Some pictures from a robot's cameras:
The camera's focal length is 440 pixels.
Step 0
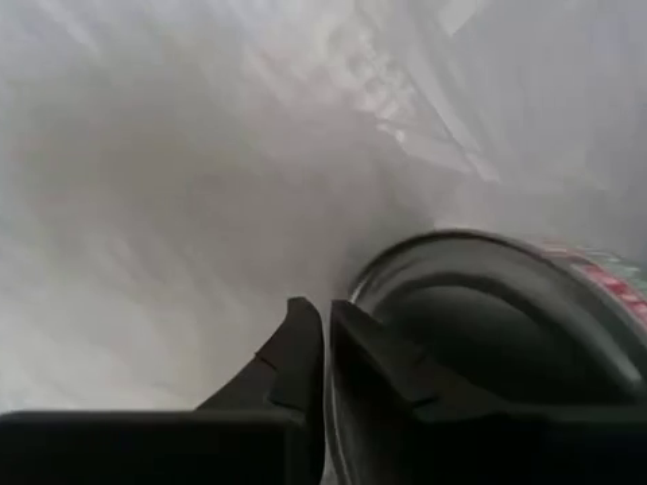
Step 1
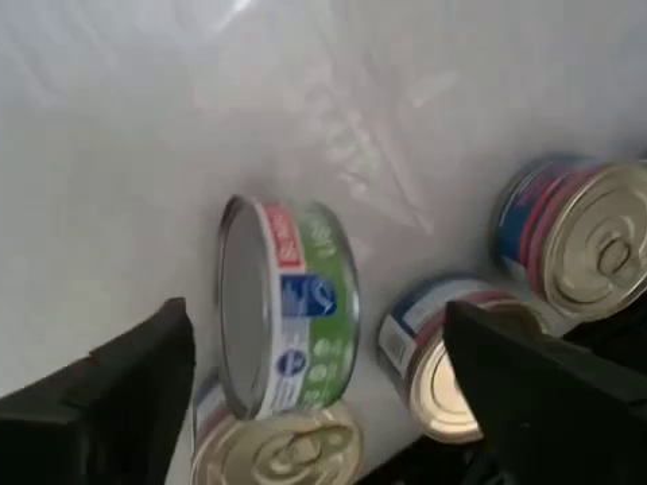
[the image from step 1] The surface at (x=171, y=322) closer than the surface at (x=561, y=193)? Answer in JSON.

{"result": true}

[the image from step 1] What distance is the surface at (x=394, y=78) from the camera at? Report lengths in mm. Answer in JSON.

{"result_mm": 207}

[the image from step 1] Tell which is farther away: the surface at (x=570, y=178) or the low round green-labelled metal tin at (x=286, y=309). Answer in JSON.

{"result": "surface at (x=570, y=178)"}

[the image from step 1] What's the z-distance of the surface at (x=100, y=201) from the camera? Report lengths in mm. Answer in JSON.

{"result_mm": 177}

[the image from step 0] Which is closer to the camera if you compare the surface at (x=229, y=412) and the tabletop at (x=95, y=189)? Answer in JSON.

{"result": "surface at (x=229, y=412)"}

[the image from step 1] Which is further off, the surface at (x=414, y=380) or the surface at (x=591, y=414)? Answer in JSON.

{"result": "surface at (x=414, y=380)"}

